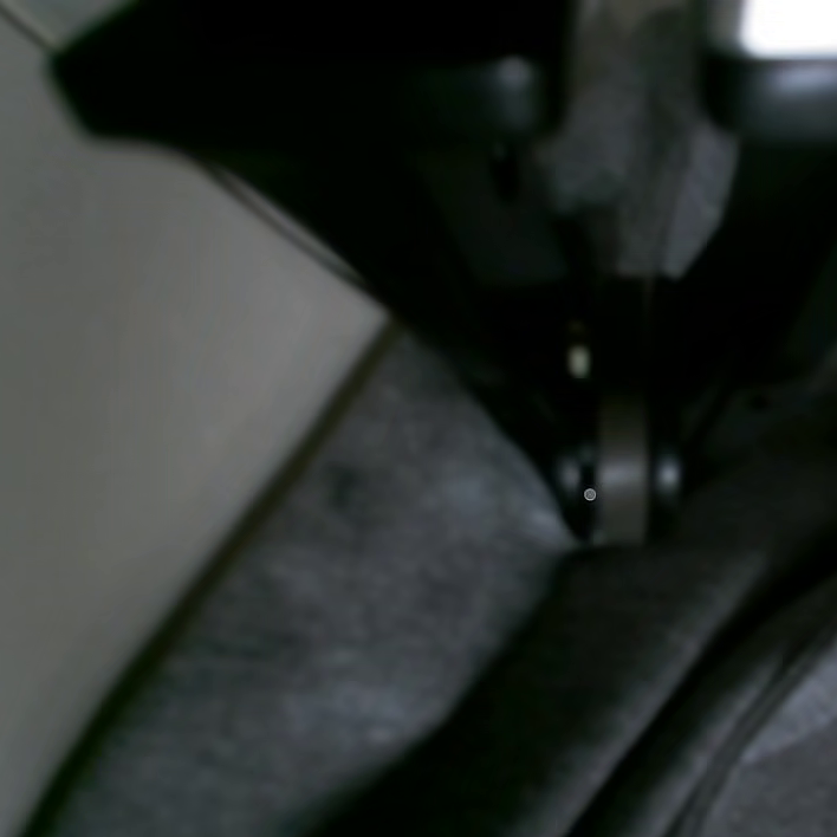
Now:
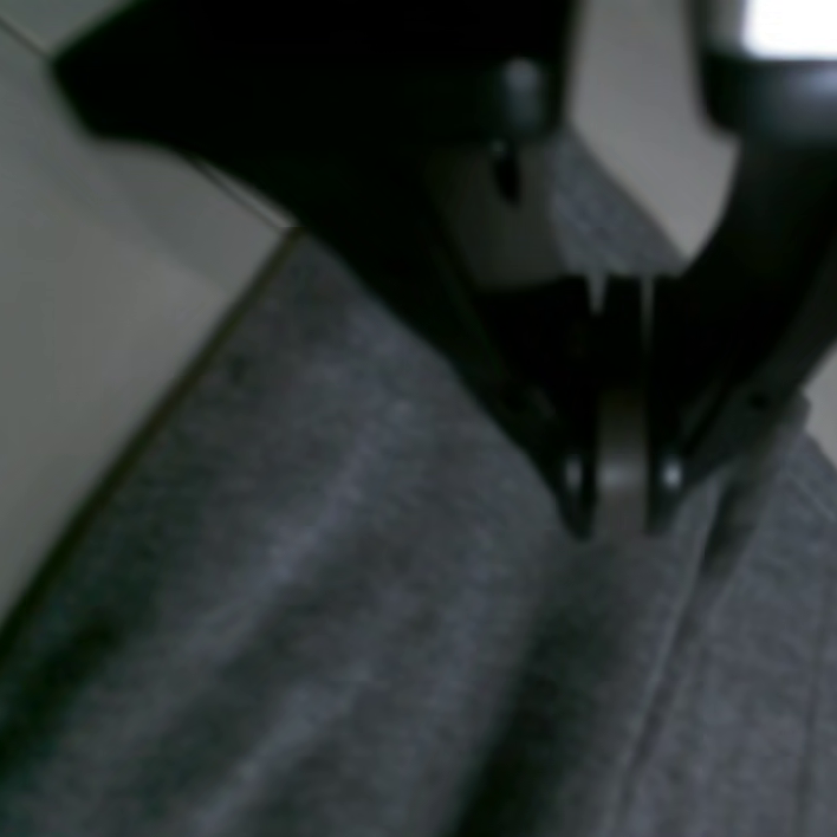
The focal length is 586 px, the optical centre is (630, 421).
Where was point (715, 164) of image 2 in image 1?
out of view
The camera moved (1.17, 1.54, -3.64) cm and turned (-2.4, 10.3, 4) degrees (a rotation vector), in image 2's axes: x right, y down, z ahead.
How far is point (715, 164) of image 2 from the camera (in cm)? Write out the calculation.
Same point in image 1: out of view, so can't triangulate
Depth by eye: about 27.6 cm
